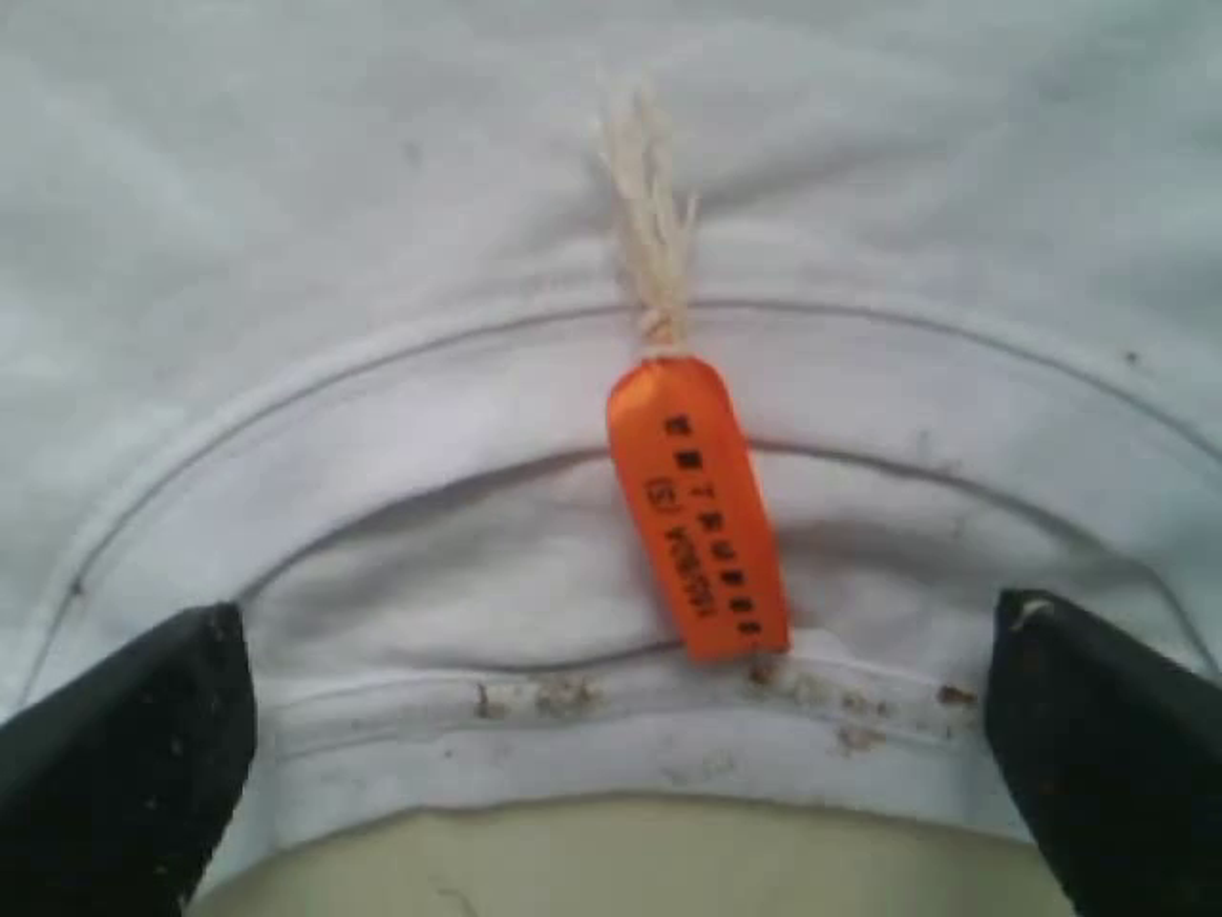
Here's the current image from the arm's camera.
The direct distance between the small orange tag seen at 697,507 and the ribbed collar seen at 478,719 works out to 2.0 inches.
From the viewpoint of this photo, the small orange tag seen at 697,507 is 4.3 inches away.
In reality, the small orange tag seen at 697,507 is 0.6 inches wide.
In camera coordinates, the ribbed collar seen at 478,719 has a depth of 5.3 inches.
